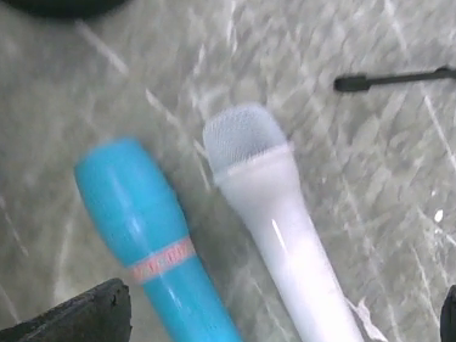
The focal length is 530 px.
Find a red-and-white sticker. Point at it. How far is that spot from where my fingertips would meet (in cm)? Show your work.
Where the fingertips would meet: pixel (286, 294), depth ≈ 14.9 cm
Red-and-white sticker: pixel (174, 253), depth ≈ 27.2 cm
Forward = object depth − fingertip depth = 27.2 − 14.9 = 12.3 cm
Right of the fingertips ≈ -6.3 cm
Down from the fingertips ≈ -0.6 cm
Straight-line distance = √(forward² + right² + down²) = √(12.3² + (-6.3)² + (-0.6)²) = 13.8 cm
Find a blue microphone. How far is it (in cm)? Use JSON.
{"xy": [131, 203], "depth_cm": 26.4}
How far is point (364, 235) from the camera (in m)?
0.34
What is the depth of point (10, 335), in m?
0.10
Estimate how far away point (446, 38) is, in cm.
36.2
